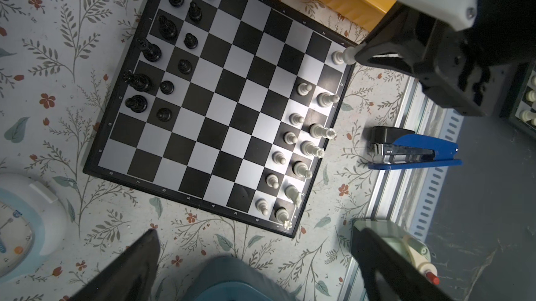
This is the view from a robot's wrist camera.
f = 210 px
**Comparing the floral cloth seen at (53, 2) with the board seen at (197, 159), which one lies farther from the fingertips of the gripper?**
the floral cloth

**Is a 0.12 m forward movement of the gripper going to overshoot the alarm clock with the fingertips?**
yes

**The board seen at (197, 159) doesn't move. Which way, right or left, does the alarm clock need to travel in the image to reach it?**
right

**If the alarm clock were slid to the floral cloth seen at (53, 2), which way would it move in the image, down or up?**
up

